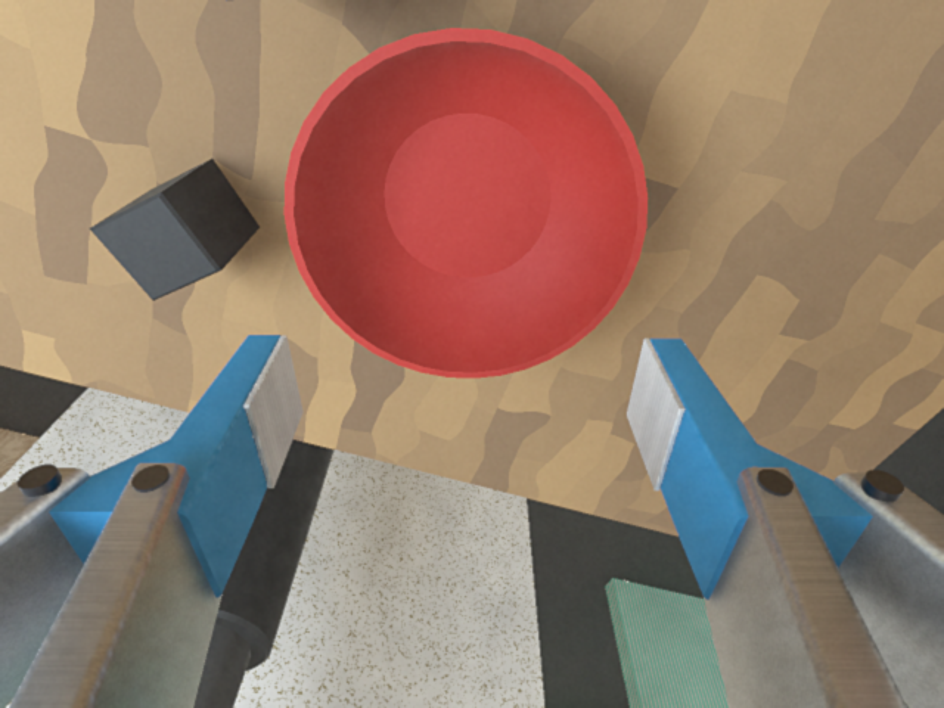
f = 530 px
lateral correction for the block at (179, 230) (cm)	9.2 left
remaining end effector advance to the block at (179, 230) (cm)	7.2
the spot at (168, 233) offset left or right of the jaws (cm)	9.6 left
